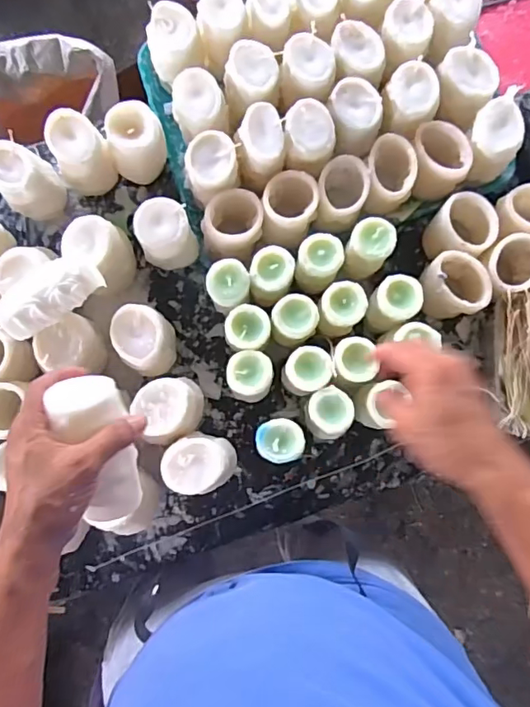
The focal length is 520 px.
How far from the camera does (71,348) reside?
1.846 feet

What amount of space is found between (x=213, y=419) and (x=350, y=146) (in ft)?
1.239

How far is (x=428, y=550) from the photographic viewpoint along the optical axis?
1.296 meters

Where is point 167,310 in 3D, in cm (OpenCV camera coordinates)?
(-12.9, -5.8, 68.8)

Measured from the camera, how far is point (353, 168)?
2.075ft

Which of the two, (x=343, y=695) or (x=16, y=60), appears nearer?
(x=343, y=695)

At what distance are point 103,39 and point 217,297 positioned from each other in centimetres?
132.8

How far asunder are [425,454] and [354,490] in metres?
0.260

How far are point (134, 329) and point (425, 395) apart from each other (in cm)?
31.7

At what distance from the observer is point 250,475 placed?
65.9 centimetres

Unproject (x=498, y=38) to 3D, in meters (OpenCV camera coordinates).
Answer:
(0.633, -0.858, 1.415)

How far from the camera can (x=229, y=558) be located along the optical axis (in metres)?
1.209

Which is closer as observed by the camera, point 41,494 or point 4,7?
point 41,494

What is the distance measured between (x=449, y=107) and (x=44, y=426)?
57.6 cm

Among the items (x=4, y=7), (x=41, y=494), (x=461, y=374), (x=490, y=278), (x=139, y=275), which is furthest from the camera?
(x=4, y=7)

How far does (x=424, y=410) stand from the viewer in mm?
422

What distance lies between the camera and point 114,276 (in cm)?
62.0

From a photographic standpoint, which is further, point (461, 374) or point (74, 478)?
point (461, 374)

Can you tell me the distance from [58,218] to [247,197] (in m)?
0.262

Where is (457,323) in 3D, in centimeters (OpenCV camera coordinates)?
(25.2, -4.0, 68.6)

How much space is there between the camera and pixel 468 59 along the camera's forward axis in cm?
61.7

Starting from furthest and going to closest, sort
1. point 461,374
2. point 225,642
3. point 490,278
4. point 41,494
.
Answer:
point 490,278, point 461,374, point 41,494, point 225,642

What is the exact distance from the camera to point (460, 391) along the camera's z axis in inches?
16.30
